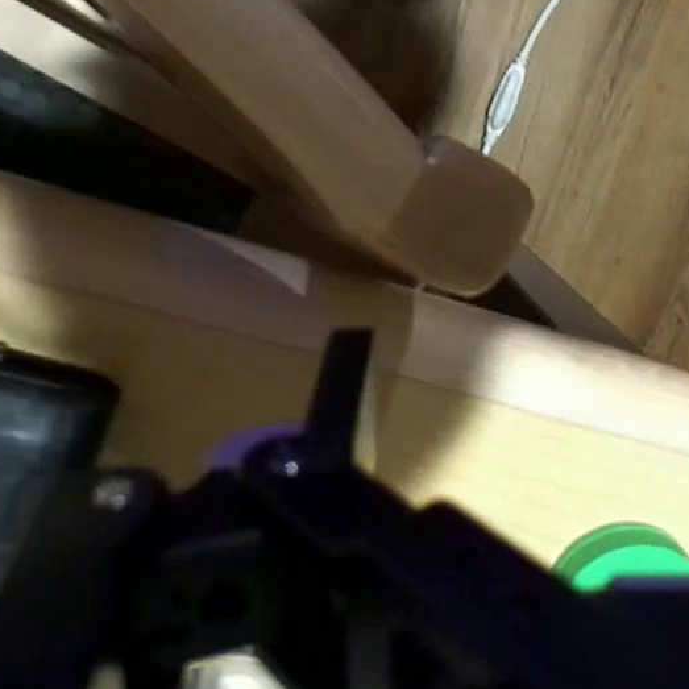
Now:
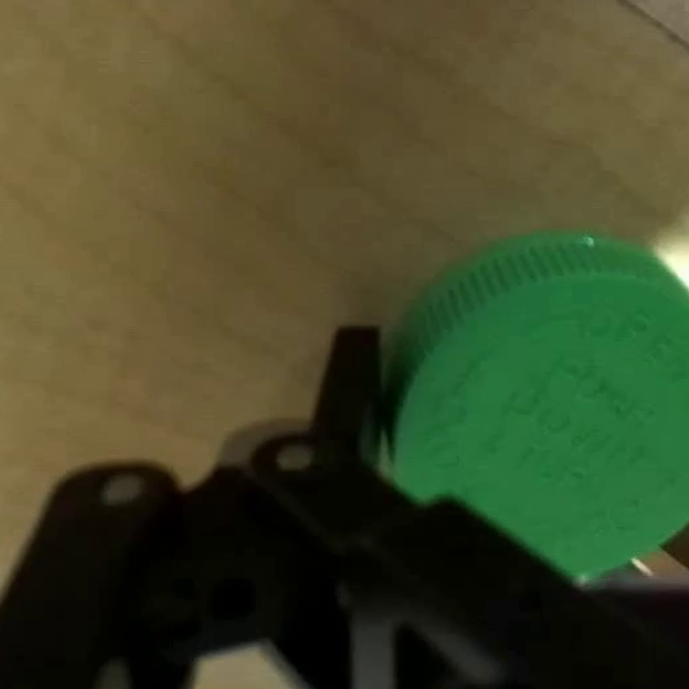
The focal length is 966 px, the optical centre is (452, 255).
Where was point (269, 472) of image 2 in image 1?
on the gripper
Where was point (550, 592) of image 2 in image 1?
on the gripper
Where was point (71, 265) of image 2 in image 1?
hidden
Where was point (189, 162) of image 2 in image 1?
hidden
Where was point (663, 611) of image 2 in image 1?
on the gripper
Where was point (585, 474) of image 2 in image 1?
hidden
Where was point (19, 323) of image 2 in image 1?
hidden
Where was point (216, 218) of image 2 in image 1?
hidden
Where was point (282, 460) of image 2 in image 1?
on the gripper
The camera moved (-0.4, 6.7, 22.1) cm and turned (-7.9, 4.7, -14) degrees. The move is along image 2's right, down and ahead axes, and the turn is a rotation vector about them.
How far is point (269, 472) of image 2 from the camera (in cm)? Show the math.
Same point in image 1: it moves with the camera, so can't triangulate
Estimated depth ≈ 11.2 cm
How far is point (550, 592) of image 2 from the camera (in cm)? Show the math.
Same point in image 1: it moves with the camera, so can't triangulate
Estimated depth ≈ 8.6 cm
